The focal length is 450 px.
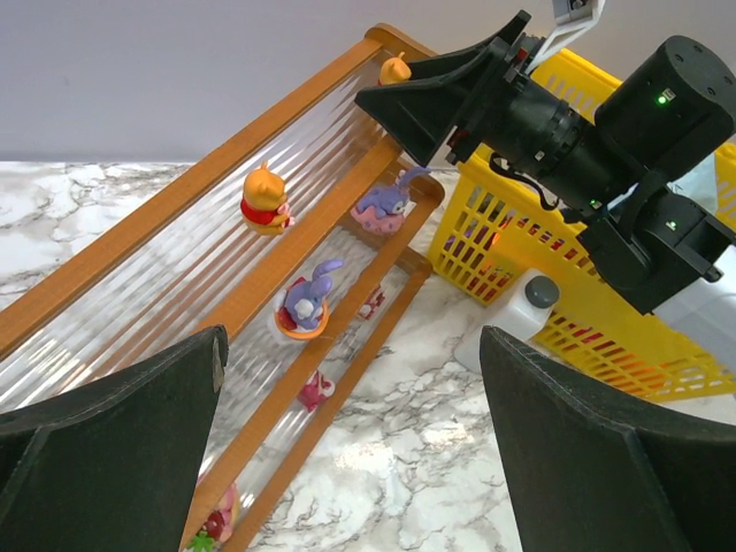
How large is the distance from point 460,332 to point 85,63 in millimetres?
582

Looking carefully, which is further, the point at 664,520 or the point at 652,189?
the point at 652,189

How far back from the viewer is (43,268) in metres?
0.545

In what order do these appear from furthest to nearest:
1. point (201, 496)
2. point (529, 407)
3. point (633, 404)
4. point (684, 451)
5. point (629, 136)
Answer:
point (201, 496)
point (629, 136)
point (529, 407)
point (633, 404)
point (684, 451)

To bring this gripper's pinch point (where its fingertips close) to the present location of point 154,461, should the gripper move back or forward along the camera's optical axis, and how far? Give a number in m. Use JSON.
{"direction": "back", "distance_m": 0.048}

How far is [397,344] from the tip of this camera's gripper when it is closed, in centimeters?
47.2

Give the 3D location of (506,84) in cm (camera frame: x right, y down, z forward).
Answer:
(9.2, -13.3, 30.3)

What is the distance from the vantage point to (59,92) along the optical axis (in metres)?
0.546

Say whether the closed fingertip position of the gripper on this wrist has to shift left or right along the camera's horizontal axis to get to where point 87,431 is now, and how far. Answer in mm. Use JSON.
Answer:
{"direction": "left", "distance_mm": 43}

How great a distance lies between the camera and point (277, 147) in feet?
1.152

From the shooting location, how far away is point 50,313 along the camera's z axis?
0.245m

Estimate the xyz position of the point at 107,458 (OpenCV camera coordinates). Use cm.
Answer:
(-4.9, 3.3, 8.3)

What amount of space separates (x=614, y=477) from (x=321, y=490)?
490mm

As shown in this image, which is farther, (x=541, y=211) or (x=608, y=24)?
(x=608, y=24)

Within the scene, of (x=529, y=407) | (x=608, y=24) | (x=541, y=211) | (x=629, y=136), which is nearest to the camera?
(x=529, y=407)

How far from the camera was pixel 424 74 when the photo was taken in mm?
378

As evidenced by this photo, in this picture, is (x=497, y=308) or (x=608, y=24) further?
(x=608, y=24)

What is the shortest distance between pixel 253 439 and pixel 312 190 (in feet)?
0.673

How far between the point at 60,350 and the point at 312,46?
0.475 m

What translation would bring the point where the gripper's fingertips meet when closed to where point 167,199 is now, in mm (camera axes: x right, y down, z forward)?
(-129, -73, 148)

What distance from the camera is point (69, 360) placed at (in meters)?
0.246

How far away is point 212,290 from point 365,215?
0.231 metres

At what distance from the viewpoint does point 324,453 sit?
0.523 metres

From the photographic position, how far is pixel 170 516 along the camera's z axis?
4.29 inches

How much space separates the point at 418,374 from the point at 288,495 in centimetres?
21.8

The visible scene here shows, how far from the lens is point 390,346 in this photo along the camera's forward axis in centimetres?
61.0

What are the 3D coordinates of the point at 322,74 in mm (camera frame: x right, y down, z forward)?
(-43, -184, 399)
